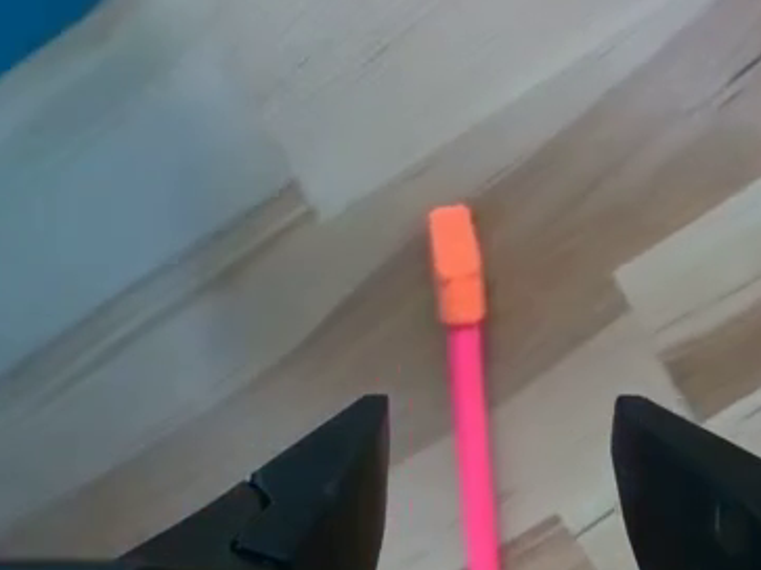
After going 2.7 inches forward, am I still short of the pink pencil located at 468,453? Write 1 for yes and 0 for no. It may not be in the frame, in which case answer not visible.
0
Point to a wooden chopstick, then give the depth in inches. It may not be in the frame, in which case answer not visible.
not visible
